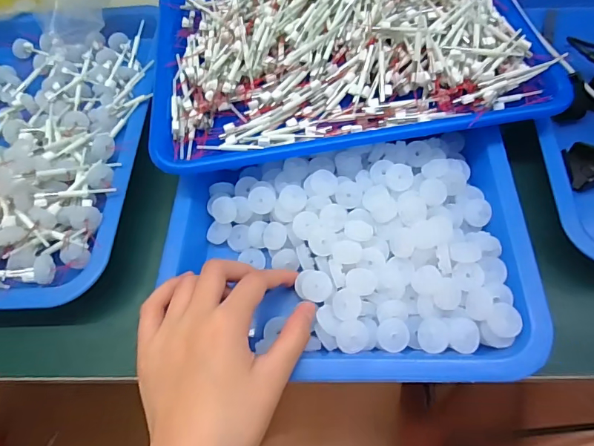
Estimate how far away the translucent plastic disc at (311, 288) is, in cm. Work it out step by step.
Endpoints: (294, 286), (332, 286)
True span ≈ 2.7 cm
Span in pixels = 332 - 294 = 38 px
Focal length ≈ 430 px
Distance = focal length × true span / span in pixels = 430 × 2.7 / 38 = 30.6 cm
